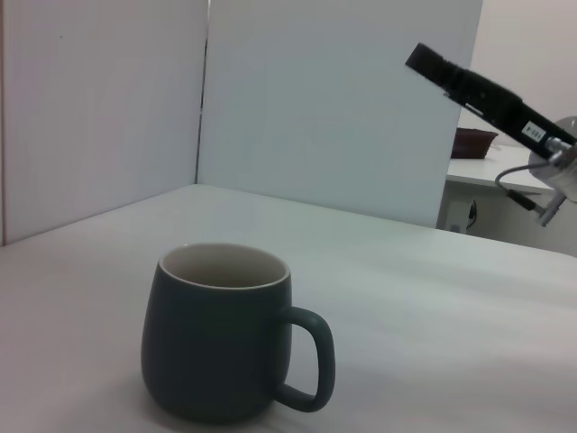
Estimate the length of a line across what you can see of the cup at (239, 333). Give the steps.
True size ~ 11.0 cm
Edges: (143, 333), (331, 333)
Apparent size = 331 - 143 = 188 px
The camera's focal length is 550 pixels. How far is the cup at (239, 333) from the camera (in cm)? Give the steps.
Distance from the camera = focal length * true size / apparent size = 550 * 11.0 / 188 = 32.2 cm
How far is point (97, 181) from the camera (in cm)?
67.7
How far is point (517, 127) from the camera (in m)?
0.408
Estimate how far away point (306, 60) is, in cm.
83.3
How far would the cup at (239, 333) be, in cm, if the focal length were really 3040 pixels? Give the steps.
Distance from the camera = focal length * true size / apparent size = 3040 * 11.0 / 188 = 177.9 cm
